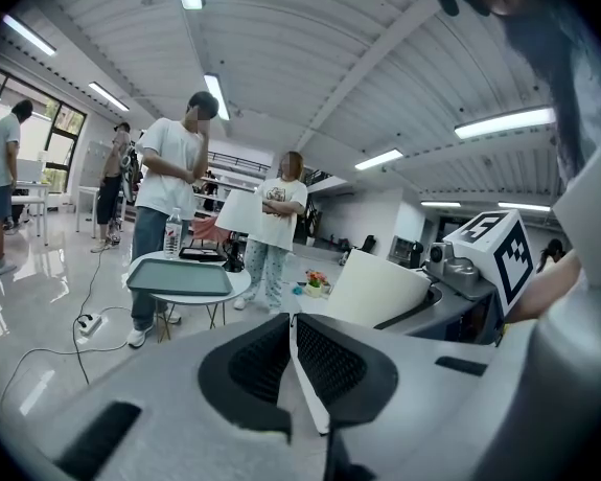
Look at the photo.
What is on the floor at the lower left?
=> A power strip with cables
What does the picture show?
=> A wide-angle view past a gripper's dark jaws shows a bright white room with several people standing around and a small table holding a tray and a bottle.
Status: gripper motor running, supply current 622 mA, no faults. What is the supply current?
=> 622 mA
farther from camera: the tray at (176, 275) or the round table at (239, 282)?
=> The round table
